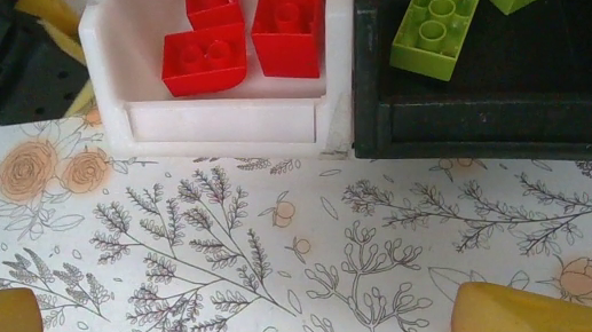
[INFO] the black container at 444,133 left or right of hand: right
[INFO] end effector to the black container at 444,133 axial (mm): 101
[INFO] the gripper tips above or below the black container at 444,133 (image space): below
